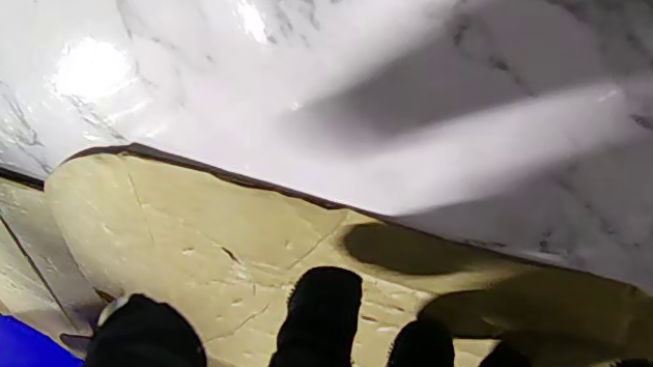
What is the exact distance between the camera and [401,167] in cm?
13.8

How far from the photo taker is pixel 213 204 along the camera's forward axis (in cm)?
17.2

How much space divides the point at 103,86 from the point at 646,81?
14.4 centimetres

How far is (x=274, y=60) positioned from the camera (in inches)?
5.30

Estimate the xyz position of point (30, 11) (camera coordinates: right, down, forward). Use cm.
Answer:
(-7.9, -4.6, 16.8)

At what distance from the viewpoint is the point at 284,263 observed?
17.6cm

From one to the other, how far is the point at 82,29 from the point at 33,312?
290 millimetres

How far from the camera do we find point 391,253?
0.146 meters

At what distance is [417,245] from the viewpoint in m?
0.142

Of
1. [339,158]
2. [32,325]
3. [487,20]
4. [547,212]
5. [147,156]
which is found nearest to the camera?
[487,20]

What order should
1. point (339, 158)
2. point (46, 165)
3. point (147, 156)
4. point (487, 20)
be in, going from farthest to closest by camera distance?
point (46, 165) → point (147, 156) → point (339, 158) → point (487, 20)

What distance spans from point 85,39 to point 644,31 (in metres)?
0.138

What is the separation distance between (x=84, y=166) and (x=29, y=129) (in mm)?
31

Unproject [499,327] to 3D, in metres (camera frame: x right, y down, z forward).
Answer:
(0.046, 0.038, 0.143)

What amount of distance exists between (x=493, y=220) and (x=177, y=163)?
3.86 inches

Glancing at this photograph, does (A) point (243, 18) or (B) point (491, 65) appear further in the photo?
(A) point (243, 18)

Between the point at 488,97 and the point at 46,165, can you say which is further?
the point at 46,165

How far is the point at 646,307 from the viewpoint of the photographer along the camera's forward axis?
4.82 inches

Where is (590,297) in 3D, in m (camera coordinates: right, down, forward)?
(0.063, 0.027, 0.127)

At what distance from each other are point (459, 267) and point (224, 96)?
2.93 inches

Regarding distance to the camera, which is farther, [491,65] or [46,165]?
[46,165]

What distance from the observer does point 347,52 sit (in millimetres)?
123

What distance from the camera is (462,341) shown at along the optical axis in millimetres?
155
